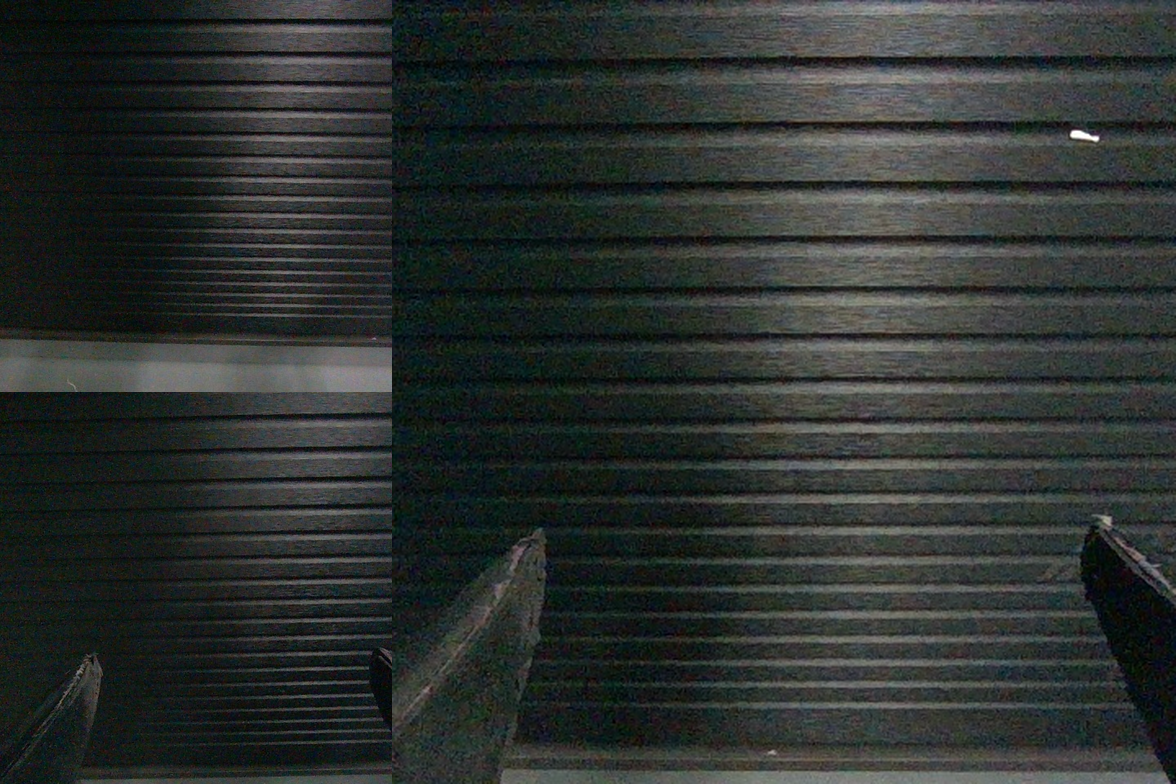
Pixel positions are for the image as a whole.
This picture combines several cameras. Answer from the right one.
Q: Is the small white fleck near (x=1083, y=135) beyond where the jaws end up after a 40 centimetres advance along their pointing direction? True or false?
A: false
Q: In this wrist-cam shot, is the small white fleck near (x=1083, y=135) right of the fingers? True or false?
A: true
